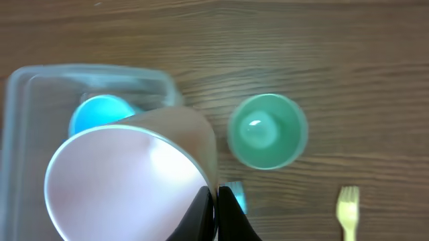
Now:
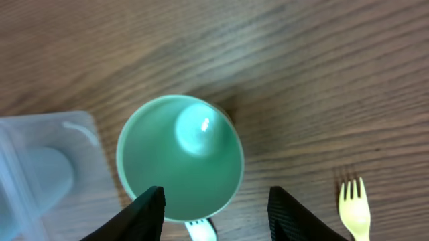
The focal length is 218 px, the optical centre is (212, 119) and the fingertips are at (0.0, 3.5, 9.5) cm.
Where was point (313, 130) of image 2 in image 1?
[332, 148]
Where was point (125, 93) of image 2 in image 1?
[213, 91]
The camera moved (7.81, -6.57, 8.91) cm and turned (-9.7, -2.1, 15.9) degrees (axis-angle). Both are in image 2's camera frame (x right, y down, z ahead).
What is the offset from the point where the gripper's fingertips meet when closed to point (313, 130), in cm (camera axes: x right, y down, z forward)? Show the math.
In image 1: (332, 148)
Lens distortion: small
With the camera's turn undone = (332, 148) rotated by (9.7, 2.1, -15.9) degrees = (341, 76)
Parallax in y = 76 - 130 = -54 px
Pixels from centre = 76 - 119 = -43 px
Depth = (focal length × move down - pixels from centre × move ahead) / parallax = (218 × (-6.57) - (-43) × 8.91) / (-54) = (-1432.26 - (-383.13)) / (-54) = -1049.13 / (-54) = 19.4 cm
Right of the camera = (x - centre x) × depth / focal length = (313 - 212) × 19.4 / 218 = 9.0 cm
Down from the camera = (y - centre y) × depth / focal length = (130 - 119) × 19.4 / 218 = 1.0 cm
Offset = (right, down, depth) - fingertips = (9.0, 1.0, 19.4) - (0.0, 3.5, 9.5) = (9.0, -2.5, 9.9) cm
Between the fingers? no
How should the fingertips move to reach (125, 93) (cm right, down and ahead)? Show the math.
In image 1: (213, 91)
Lens distortion: small
With the camera's turn undone = (213, 91) rotated by (9.7, 2.1, -15.9) degrees = (208, 52)
Parallax in x = 208 - 125 = 83 px
Pixels from centre = 208 - 212 = -4 px
Depth = (focal length × move right - pixels from centre × move ahead) / parallax = (218 × 7.81 - (-4) × 8.91) / 83 = (1702.58 - (-35.64)) / 83 = 1738.22 / 83 = 20.9 cm
Right of the camera = (x - centre x) × depth / focal length = (125 - 212) × 20.9 / 218 = -8.3 cm
Down from the camera = (y - centre y) × depth / focal length = (93 - 119) × 20.9 / 218 = -2.5 cm
Offset = (right, down, depth) - fingertips = (-8.3, -2.5, 20.9) - (0.0, 3.5, 9.5) = (-8.3, -6.0, 11.4) cm
Between the fingers? no
